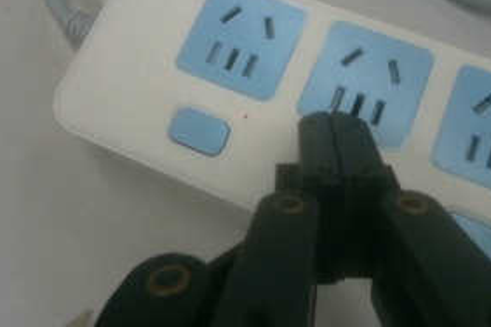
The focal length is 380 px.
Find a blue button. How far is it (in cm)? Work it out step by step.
Location: (199, 129)
Opposite edges: (173, 120), (225, 142)
Apparent span = sqrt((225 - 173)^2 + (142 - 120)^2) = 56 px
Real span: about 1.8 cm
Distance = focal length * real span / apparent span = 380 * 1.8 / 56 = 12.2 cm
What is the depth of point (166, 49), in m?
0.122
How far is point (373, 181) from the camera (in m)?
0.076
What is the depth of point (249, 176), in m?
0.112
